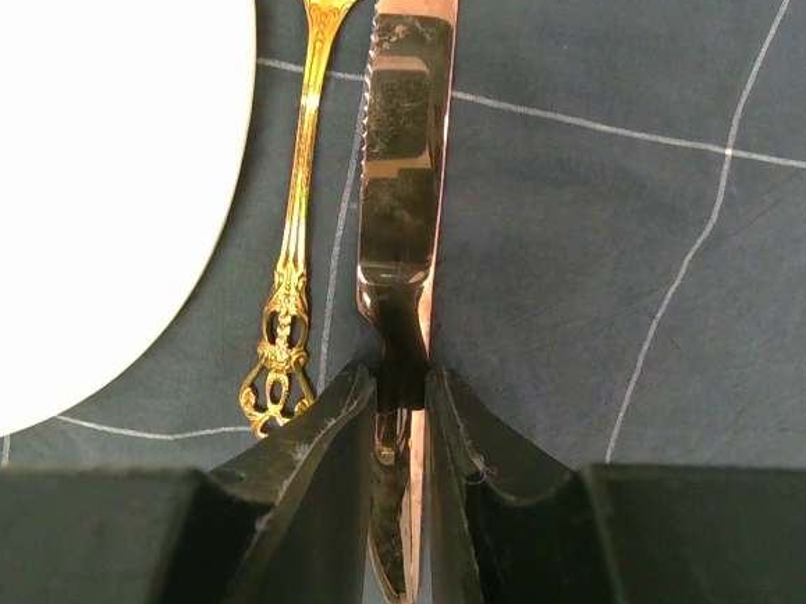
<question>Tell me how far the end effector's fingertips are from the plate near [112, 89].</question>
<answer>Approximately 3.8 in.</answer>
